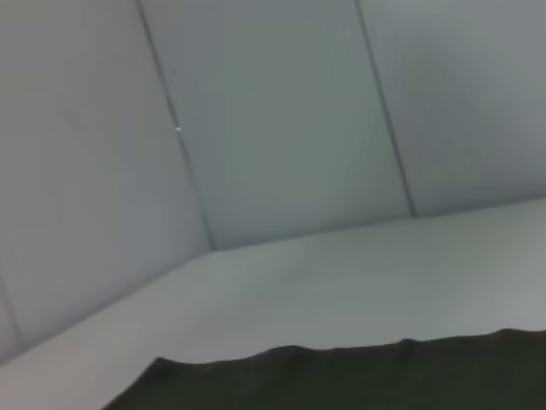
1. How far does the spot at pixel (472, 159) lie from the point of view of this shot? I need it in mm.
Somewhere near 1086 mm.
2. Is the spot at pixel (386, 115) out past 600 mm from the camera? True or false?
true
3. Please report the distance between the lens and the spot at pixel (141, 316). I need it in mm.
Maybe 1092 mm.
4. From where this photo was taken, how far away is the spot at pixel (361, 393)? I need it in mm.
Approximately 637 mm.
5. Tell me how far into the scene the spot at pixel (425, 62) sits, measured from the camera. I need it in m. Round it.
Close to 1.08 m.
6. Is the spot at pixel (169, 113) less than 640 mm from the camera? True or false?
false
